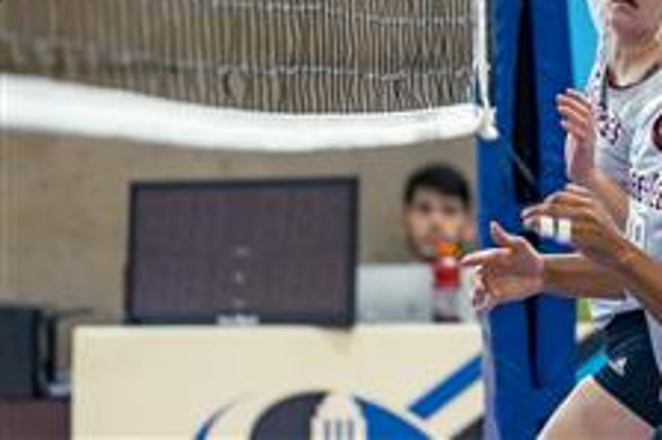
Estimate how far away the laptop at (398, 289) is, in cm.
1606.1
